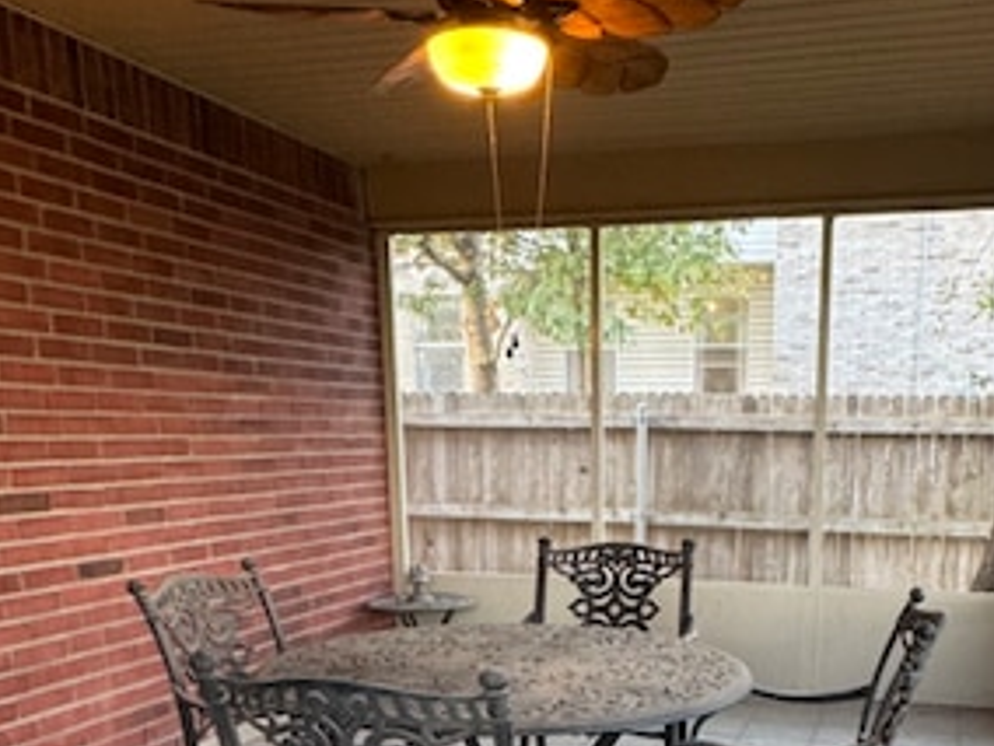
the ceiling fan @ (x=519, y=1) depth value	8.5 feet.
